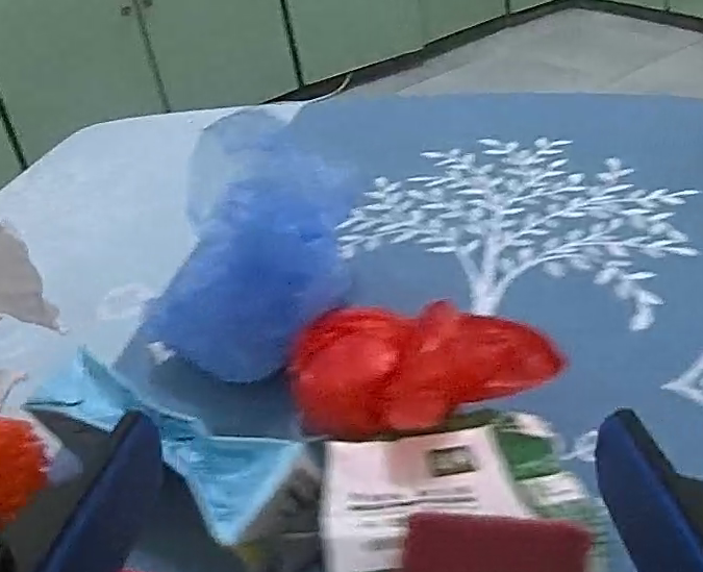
Operator: From where this photo was taken, how far away is the spot at (695, 281), in cm?
Robot: 26.1 cm.
Operator: How far does the camera sit from the spot at (148, 551), in cm?
Robot: 20.9 cm.
Operator: Say which is nearer to the lens: the spot at (593, 121) or the spot at (485, 35).
Robot: The spot at (593, 121).
Operator: The spot at (485, 35) from the spot at (687, 338), distance, in cm?
Robot: 224.3 cm.
